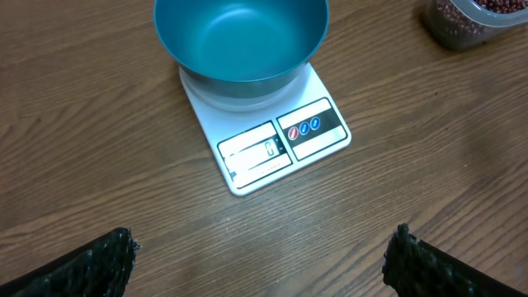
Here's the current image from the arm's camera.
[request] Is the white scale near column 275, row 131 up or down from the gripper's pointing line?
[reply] Down.
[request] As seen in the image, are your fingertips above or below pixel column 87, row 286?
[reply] Above.
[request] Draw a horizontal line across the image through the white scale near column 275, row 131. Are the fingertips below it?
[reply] Yes.
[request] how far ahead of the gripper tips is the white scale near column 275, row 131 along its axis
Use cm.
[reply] About 20.8cm.
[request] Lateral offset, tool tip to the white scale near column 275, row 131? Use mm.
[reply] 13mm to the right.
